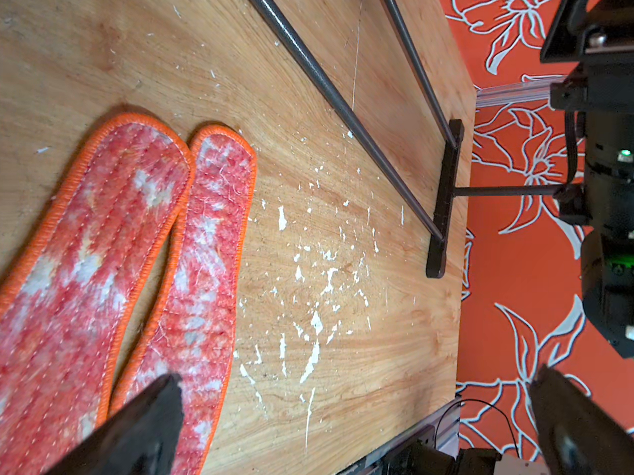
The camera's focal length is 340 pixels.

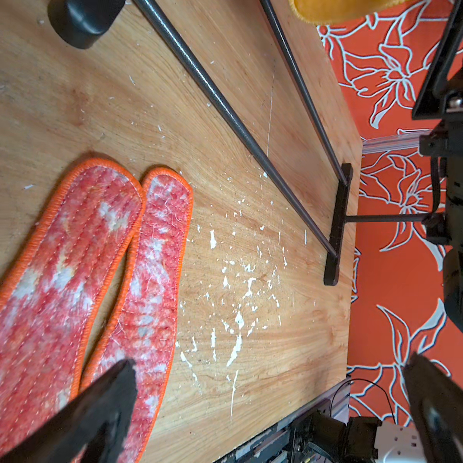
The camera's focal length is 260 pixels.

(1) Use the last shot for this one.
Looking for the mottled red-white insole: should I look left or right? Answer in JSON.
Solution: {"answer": "left"}
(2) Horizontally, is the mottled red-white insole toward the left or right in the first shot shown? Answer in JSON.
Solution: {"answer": "left"}
